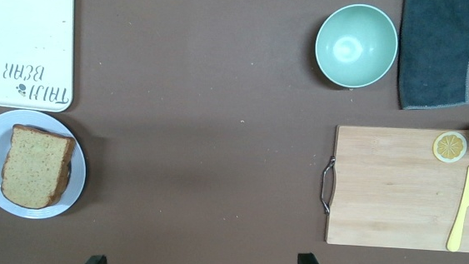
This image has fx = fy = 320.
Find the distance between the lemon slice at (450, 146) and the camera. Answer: ~58.2 centimetres
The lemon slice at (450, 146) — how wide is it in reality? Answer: ~6.0 centimetres
